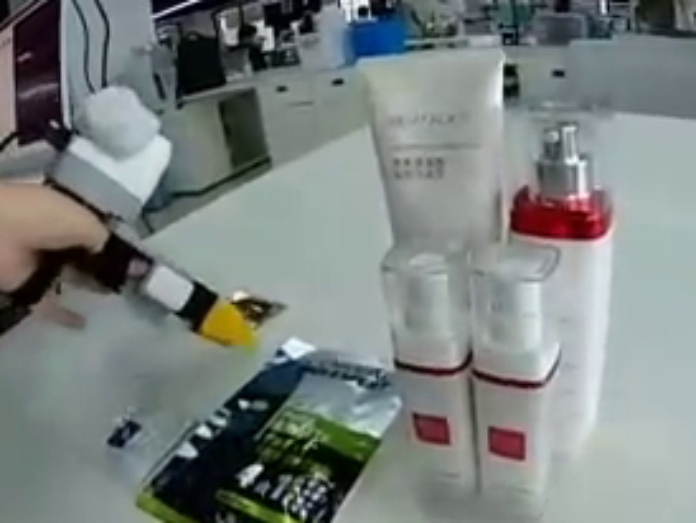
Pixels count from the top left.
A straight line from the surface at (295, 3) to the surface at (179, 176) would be 273.2 cm long.
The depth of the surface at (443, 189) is 21.1 cm.
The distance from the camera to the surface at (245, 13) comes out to 525.1 cm.
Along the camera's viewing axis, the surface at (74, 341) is 45.9 cm out.
